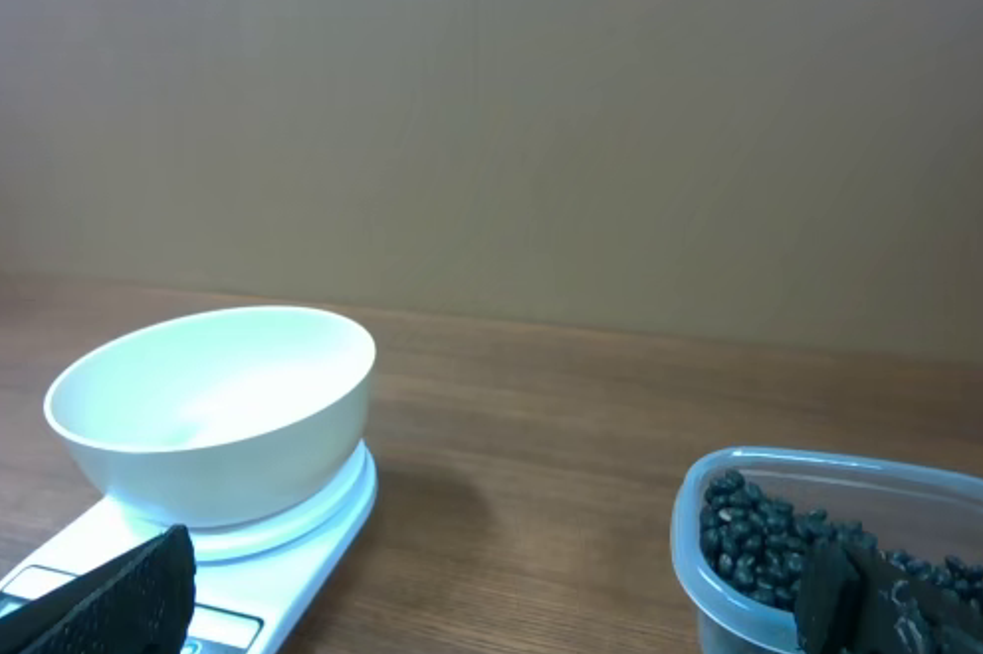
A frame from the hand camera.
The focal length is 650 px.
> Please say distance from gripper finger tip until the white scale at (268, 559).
26.9 cm
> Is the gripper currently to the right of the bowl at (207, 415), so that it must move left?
yep
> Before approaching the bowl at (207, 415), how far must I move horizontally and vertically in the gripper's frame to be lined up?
left: 19.0 cm; down: 14.2 cm
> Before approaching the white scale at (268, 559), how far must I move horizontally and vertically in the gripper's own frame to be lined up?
left: 12.1 cm; down: 16.6 cm
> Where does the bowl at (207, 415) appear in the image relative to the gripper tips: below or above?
above
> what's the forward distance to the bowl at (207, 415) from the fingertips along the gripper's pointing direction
27.1 cm
